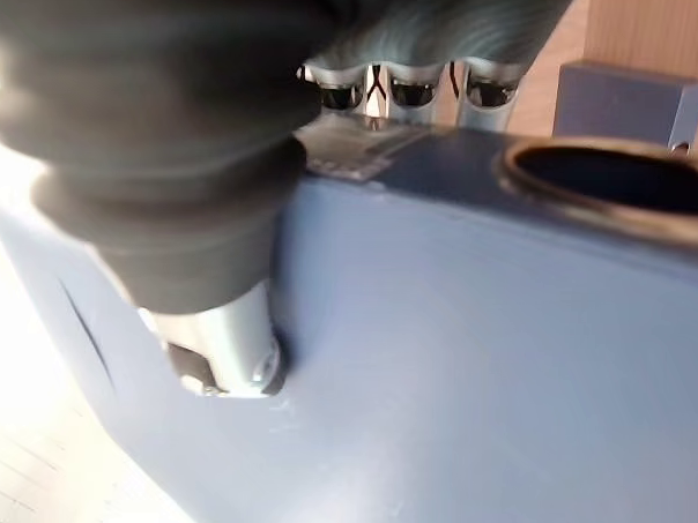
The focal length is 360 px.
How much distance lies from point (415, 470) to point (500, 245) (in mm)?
58

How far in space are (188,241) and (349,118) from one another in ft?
0.195

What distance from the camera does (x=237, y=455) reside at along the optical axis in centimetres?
12.7

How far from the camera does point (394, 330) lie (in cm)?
7.0

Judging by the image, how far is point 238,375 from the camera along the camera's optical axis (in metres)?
0.085

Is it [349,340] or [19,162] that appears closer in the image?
[349,340]

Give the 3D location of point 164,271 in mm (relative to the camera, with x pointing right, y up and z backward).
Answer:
(-36, -2, -68)

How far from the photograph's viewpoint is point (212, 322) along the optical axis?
0.076 metres

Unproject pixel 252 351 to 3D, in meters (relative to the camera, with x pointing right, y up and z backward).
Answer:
(-0.023, -0.021, -0.083)

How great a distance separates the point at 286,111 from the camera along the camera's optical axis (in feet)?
0.199

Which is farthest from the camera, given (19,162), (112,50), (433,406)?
(19,162)

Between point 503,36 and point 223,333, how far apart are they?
9.1 cm

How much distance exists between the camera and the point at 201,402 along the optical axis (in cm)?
12.3

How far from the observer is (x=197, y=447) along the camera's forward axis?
0.468 ft

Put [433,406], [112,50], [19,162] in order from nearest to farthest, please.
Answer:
1. [112,50]
2. [433,406]
3. [19,162]

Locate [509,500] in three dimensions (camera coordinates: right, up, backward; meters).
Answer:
(0.031, -0.047, -0.072)

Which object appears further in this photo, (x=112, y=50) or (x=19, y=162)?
(x=19, y=162)

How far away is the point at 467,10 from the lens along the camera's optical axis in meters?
0.081

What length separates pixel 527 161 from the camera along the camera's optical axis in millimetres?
71

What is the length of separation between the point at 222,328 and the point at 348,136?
5.2 centimetres

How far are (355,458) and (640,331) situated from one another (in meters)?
0.070

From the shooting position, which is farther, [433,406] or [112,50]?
[433,406]

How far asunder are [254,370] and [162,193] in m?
0.047
